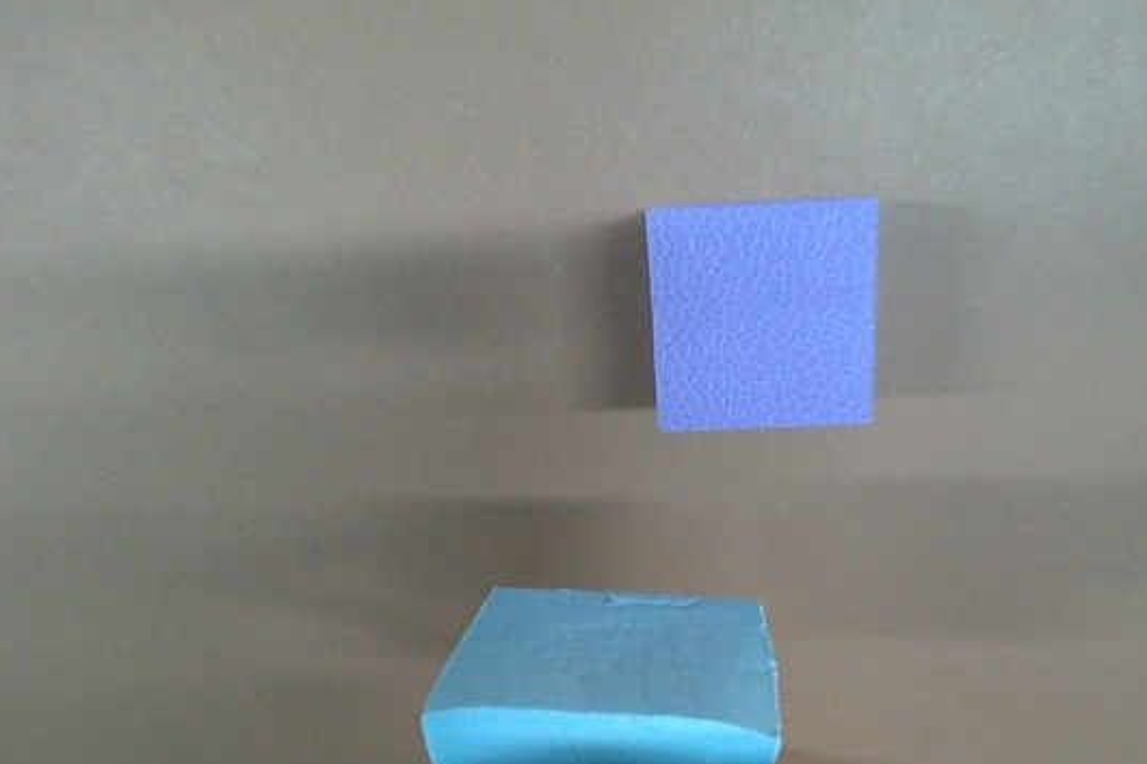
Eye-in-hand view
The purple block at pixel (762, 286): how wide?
5.6 cm
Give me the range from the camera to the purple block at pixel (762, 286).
21.5 cm
